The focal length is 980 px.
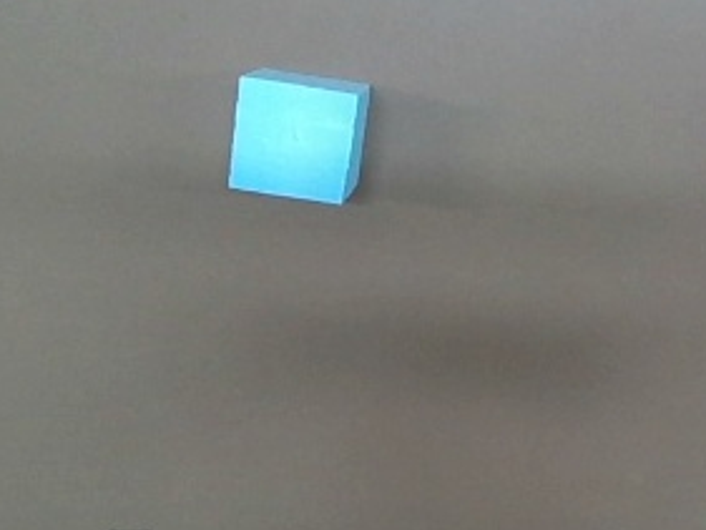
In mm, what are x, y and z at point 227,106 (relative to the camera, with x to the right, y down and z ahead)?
(-71, -92, 577)

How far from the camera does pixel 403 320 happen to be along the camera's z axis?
59.8 centimetres

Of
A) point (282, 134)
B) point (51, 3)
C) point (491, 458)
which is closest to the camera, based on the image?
point (282, 134)

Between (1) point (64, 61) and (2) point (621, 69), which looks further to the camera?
(1) point (64, 61)

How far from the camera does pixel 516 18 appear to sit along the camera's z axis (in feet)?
1.774

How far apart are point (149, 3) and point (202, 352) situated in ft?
0.688

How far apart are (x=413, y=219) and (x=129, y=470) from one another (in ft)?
0.791

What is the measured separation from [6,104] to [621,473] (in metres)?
0.432

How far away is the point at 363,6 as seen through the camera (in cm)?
55.1

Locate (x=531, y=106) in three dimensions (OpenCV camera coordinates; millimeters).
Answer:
(103, -92, 553)

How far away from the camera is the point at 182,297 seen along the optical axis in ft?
2.008

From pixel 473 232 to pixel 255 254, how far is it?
13.1cm

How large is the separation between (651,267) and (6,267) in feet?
1.268

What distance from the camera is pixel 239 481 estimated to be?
64.1 centimetres

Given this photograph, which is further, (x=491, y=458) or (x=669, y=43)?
(x=491, y=458)

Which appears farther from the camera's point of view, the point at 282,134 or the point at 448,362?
the point at 448,362

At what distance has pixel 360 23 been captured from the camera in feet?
1.816

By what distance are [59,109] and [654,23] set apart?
1.139 ft

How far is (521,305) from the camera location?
1.924 ft

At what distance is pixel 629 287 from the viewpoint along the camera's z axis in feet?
1.886

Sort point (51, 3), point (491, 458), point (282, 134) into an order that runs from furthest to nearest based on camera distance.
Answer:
1. point (491, 458)
2. point (51, 3)
3. point (282, 134)

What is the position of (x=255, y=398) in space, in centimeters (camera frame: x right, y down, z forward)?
(-5.8, 8.1, 62.4)

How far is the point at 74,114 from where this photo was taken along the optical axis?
589mm
